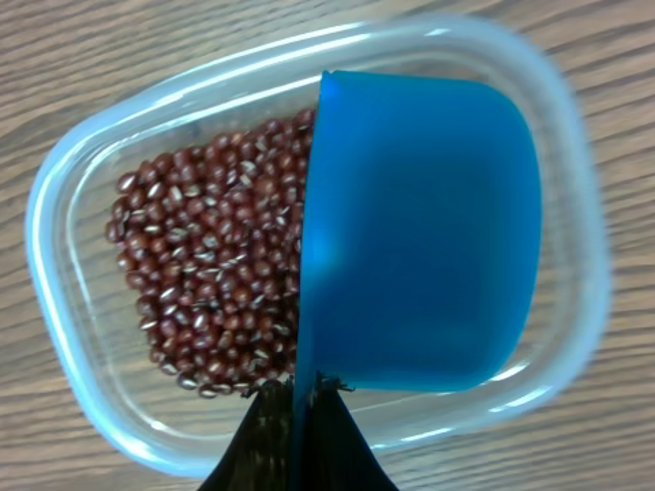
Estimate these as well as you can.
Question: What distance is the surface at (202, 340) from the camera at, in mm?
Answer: 172mm

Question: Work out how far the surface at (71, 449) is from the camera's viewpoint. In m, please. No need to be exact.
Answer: 0.22m

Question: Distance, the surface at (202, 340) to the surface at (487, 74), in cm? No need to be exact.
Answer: 16cm

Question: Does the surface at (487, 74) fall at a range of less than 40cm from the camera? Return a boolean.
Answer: true

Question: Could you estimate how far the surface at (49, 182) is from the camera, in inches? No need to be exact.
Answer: 8in

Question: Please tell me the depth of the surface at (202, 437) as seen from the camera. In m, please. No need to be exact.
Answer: 0.21m

